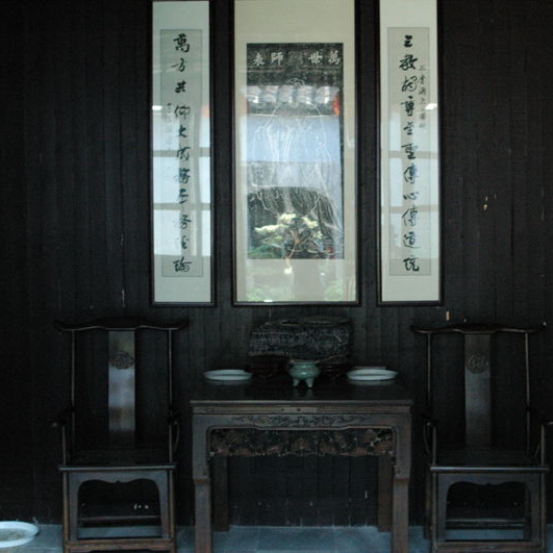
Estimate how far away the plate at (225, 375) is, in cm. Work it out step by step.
Edges: (203, 375), (252, 375)
Real size ≈ 25.4 cm
Apparent size = 252 − 203 = 49 px
Focal length ≈ 970 px
Distance = focal length × real size / apparent size = 970 × 25.4 / 49 = 502.8 cm
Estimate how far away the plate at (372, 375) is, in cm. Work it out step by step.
Edges: (346, 374), (397, 374)
Real size ≈ 26.7 cm
Apparent size = 397 − 346 = 51 px
Distance = focal length × real size / apparent size = 970 × 26.7 / 51 = 507.8 cm
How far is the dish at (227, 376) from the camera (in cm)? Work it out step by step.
Edges: (203, 374), (252, 374)
Real size ≈ 25.6 cm
Apparent size = 252 − 203 = 49 px
Distance = focal length × real size / apparent size = 970 × 25.6 / 49 = 506.8 cm
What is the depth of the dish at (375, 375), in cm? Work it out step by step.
Edges: (346, 375), (397, 374)
Real size ≈ 26.6 cm
Apparent size = √((397 − 346)² + (375 − 374)²) = 51 px
Distance = focal length × real size / apparent size = 970 × 26.6 / 51 = 505.9 cm
